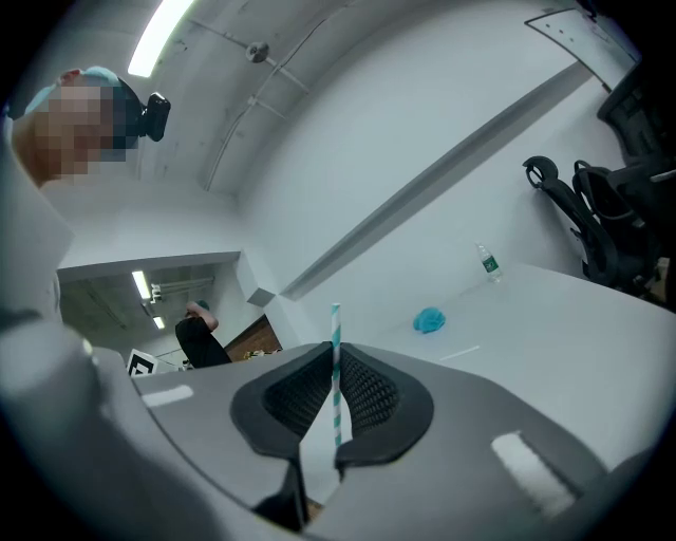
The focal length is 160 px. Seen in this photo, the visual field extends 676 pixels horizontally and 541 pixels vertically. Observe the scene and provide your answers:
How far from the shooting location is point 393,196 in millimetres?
968

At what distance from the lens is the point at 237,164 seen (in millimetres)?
1641

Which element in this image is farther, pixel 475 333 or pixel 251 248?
pixel 251 248

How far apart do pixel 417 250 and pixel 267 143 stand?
6.790 ft

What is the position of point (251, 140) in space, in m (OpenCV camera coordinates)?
(-1.031, -1.521, 1.467)

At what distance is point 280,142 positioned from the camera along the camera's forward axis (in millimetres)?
1458

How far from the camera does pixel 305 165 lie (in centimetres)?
130.5

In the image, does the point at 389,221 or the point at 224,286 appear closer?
the point at 389,221

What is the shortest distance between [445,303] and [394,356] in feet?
3.211

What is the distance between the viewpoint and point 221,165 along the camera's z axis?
1516 mm

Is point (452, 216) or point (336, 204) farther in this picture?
point (336, 204)

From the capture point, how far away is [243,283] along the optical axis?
1741 mm

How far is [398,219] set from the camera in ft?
3.596

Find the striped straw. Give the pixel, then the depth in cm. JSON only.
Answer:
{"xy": [336, 322], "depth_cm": 11.2}

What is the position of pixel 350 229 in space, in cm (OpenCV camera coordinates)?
(8.5, -27.7, 115.2)

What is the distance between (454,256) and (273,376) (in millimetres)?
1179

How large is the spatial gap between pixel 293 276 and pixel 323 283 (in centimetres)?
31.3

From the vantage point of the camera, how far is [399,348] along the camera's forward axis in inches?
27.21
